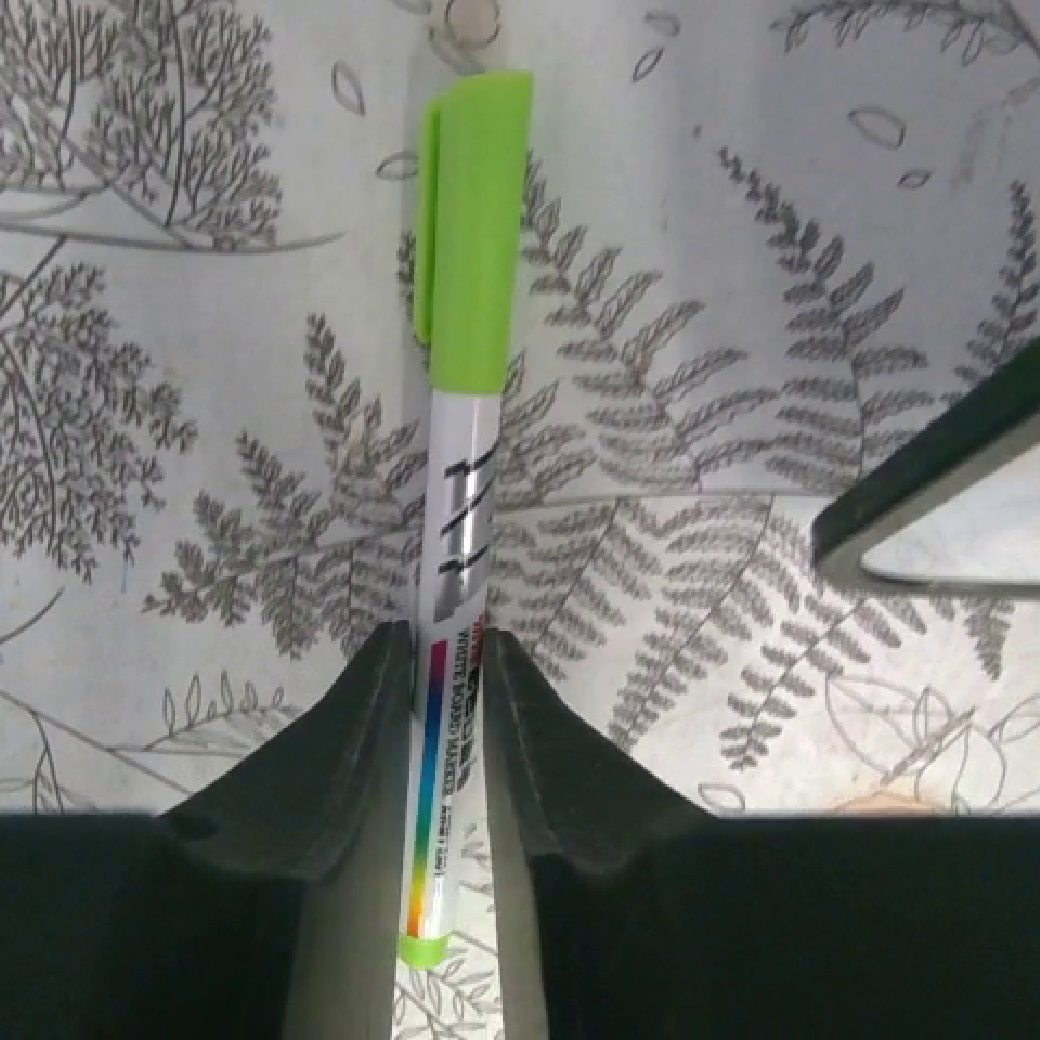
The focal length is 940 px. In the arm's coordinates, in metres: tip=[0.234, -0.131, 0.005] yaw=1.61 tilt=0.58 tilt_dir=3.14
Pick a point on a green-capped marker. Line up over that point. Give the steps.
Green-capped marker: at (460, 499)
Going straight down, the gripper lands at: (450, 647)
Gap right in the image ≈ 0.001 m
Gap up in the image ≈ 0.025 m
Image right, in the arm's axes = (cos(yaw), sin(yaw)) = (cos(1.61), sin(1.61)) = (-0.039, 0.999)
Image up, in the arm's axes = (-sin(yaw), cos(yaw)) = (-0.999, -0.039)
Move = gap right * image right + gap up * image up = 0.001 * (-0.039, 0.999) + 0.025 * (-0.999, -0.039) = (-0.025, 0.000) m
New position = tip + move = (0.234, -0.131) + (-0.025, 0.000) = (0.209, -0.131) m
Distance to move = sqrt((-0.025)^2 + 0.000^2) = 0.025 m
Lined up to begin with (within 0.02 m)? 0.025 >= 0.02, so no
